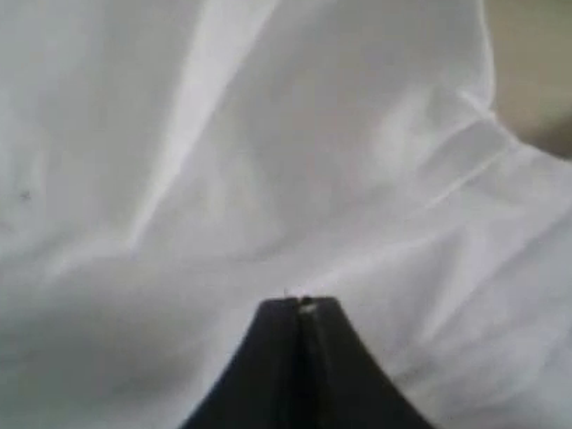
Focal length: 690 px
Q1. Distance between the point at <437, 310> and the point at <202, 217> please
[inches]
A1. I get 2 in.

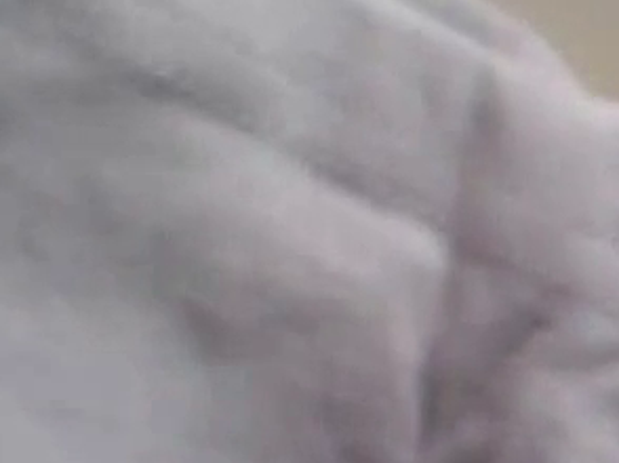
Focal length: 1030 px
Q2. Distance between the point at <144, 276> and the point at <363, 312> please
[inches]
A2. I get 1 in.

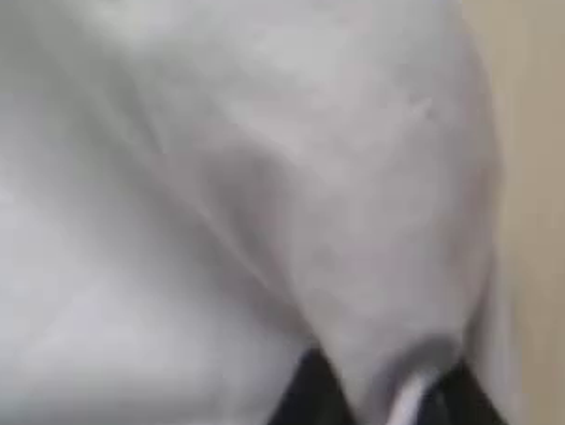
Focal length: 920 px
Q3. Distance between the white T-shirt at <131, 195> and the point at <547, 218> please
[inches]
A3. I get 2 in.

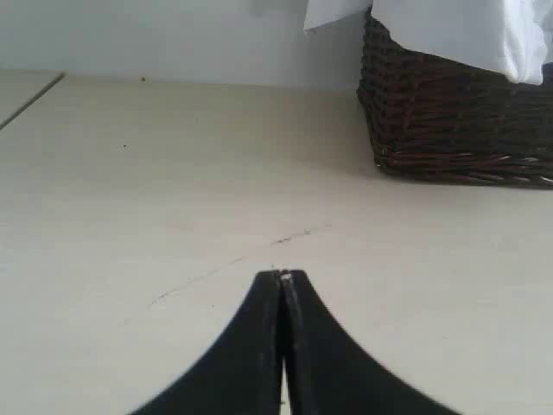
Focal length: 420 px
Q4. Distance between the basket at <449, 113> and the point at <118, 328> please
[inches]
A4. I get 14 in.

